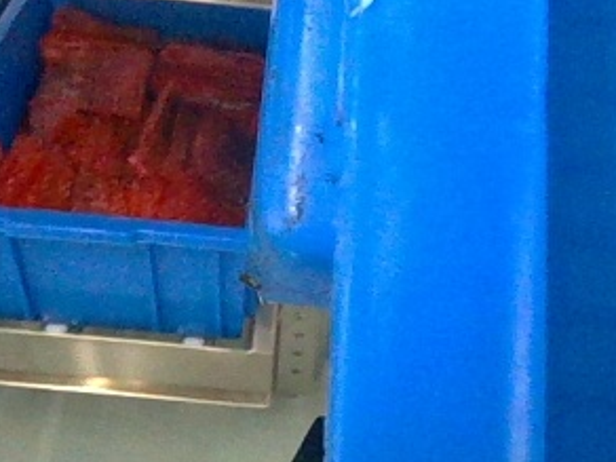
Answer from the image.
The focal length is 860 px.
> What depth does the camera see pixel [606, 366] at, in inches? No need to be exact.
About 8 in from the camera.
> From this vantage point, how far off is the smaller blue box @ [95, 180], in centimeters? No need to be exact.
It's about 98 cm away.
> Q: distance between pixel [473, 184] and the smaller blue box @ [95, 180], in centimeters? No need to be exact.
That's roughly 96 cm.
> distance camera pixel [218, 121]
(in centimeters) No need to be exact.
Looks like 111 cm.
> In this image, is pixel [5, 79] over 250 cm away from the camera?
No.
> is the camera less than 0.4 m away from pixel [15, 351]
No.
